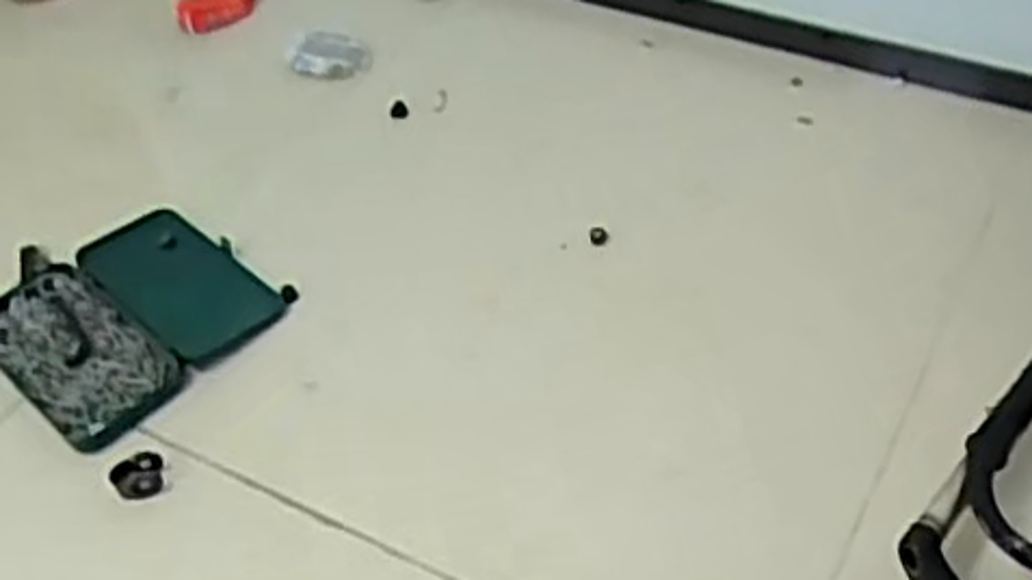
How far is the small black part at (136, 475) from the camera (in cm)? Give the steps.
Edge pixels: (108, 476), (164, 476)
Actual size ≈ 5.2 cm
Size in the image = 164 − 108 = 56 px
Focal length ≈ 1240 px
Depth = focal length × actual size ÷ size in the image = 1240 × 5.2 ÷ 56 = 115.1 cm
